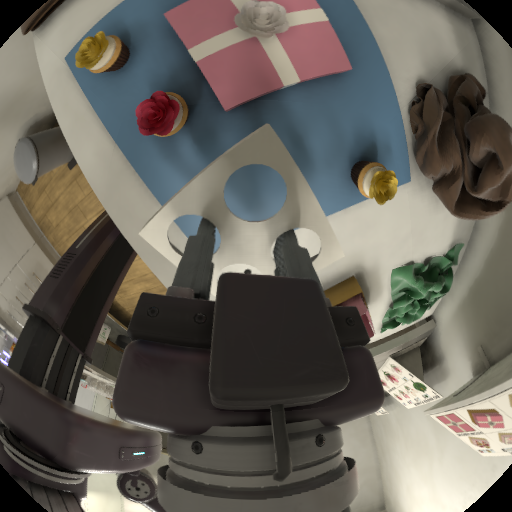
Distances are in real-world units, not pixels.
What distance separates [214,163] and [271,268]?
9.4 centimetres

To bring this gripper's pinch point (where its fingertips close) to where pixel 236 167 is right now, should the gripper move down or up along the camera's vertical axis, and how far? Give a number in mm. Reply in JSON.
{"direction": "up", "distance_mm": 36}

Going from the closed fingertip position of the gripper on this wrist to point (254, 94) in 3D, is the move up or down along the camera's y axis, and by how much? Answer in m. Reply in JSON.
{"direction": "up", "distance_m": 0.124}

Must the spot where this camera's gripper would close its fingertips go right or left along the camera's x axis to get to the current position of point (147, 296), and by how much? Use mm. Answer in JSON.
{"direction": "left", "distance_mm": 34}

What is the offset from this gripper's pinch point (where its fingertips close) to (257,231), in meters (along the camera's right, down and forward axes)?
(0.009, 0.000, -0.017)

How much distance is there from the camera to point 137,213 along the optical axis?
8.98 inches

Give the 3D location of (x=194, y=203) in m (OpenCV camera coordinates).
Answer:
(-0.040, -0.034, 0.123)

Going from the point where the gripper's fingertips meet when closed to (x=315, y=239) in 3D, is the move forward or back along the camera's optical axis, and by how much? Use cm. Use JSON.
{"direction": "forward", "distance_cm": 11.7}

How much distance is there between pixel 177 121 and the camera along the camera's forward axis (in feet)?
0.429

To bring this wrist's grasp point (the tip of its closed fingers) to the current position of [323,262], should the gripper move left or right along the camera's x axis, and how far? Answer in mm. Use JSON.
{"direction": "right", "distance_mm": 65}

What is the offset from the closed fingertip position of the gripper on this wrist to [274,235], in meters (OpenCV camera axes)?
(0.021, 0.002, -0.014)

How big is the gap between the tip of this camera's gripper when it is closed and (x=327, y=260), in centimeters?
7.2

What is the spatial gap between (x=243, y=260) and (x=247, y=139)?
9.0cm

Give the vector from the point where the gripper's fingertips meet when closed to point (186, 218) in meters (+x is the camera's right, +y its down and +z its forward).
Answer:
(-0.078, -0.029, 0.075)

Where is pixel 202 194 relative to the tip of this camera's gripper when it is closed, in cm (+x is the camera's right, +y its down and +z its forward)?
(-2.6, -2.2, -3.7)

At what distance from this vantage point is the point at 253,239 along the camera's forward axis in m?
0.144

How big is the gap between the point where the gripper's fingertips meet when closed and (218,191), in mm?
47

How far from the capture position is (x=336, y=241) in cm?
14.9

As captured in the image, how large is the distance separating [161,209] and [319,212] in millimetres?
110

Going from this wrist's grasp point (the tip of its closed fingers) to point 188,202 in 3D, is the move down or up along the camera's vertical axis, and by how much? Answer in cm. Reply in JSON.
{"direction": "up", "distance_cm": 1.8}
